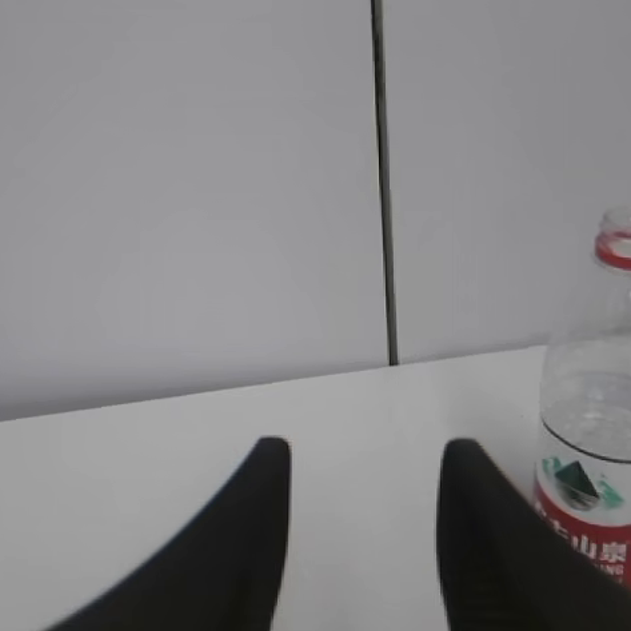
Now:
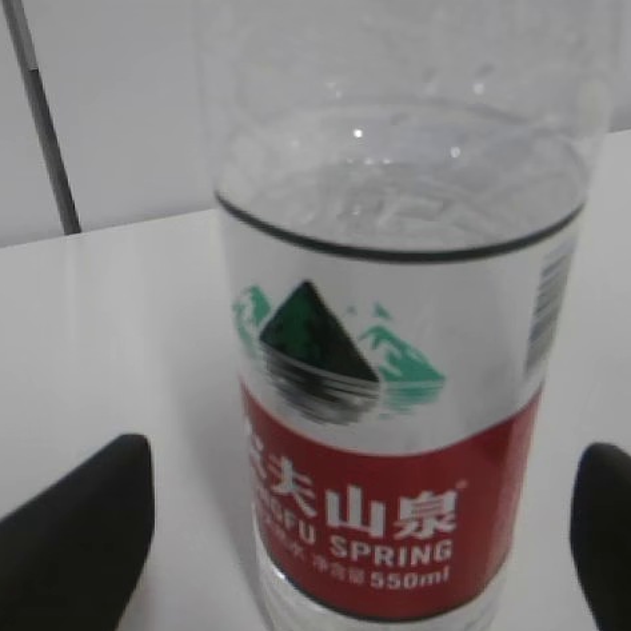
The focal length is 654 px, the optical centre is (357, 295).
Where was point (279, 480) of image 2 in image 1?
[553, 529]
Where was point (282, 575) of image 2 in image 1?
hidden
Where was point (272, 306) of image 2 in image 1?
[562, 465]
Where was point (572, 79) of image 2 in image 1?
out of view
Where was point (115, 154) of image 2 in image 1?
[424, 320]
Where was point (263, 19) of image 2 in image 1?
[523, 245]
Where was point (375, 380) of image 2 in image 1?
[598, 498]
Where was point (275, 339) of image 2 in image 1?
[561, 476]
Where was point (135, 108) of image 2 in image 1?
[440, 295]
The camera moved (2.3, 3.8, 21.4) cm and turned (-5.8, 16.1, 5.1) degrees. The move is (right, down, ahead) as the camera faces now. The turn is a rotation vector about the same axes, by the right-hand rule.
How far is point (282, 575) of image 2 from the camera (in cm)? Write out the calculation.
Match in image 1: hidden, so can't triangulate
Depth by eye ~ 14.0 cm
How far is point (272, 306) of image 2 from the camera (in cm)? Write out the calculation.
Match in image 1: (562, 465)
Lens distortion: small
With the camera's turn undone = (562, 465) rotated by (5.8, -16.1, -5.1) degrees = (380, 380)
Parallax in x = 380 - 272 = 108 px
Pixels from centre = 380 - 357 = 23 px
Depth = (focal length * move right - pixels from centre * move ahead) / parallax = (654 * 2.3 - 23 * 21.4) / 108 = (1504.2 - 492.2) / 108 = 1012 / 108 = 9.4 cm
